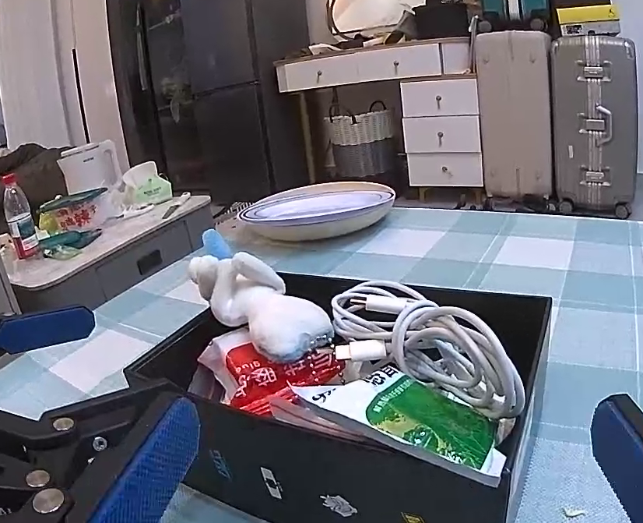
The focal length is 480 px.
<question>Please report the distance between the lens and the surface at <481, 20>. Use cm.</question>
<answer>The surface at <481, 20> sits about 172.2 cm away.</answer>
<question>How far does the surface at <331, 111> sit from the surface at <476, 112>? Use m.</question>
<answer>About 0.862 m apart.</answer>
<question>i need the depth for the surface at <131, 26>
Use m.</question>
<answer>The camera is 2.734 m from the surface at <131, 26>.</answer>
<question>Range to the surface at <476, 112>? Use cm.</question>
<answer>Around 184.6 cm.</answer>
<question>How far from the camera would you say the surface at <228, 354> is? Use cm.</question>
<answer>The surface at <228, 354> sits about 22.1 cm away.</answer>
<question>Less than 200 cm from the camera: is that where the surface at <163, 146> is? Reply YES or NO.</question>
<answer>NO</answer>
